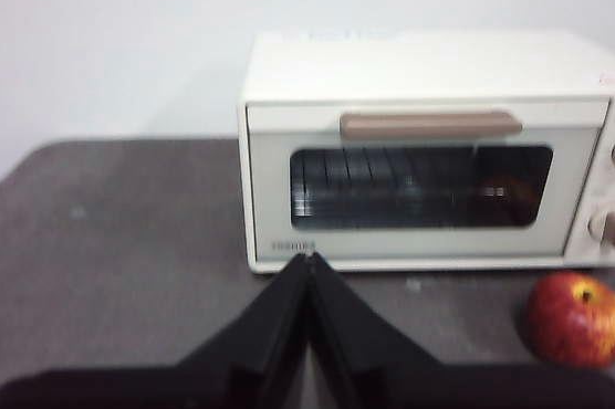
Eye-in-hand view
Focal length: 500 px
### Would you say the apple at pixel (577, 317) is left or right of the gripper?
Right, as far as I can tell.

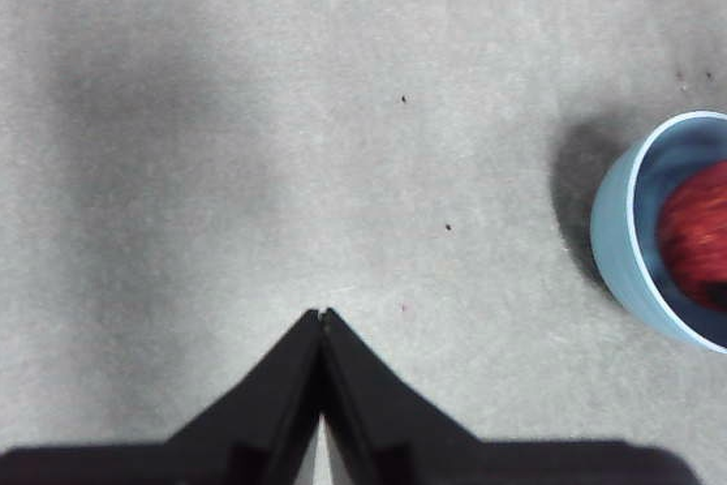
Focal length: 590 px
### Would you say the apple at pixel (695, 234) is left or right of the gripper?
Right, as far as I can tell.

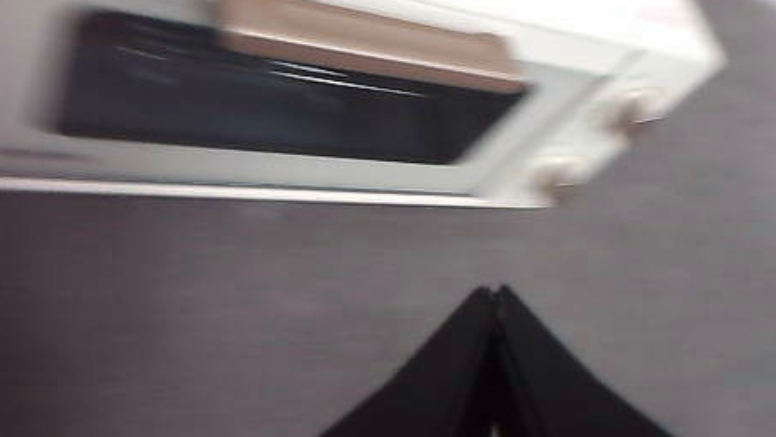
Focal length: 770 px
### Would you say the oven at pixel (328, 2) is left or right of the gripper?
Left, as far as I can tell.

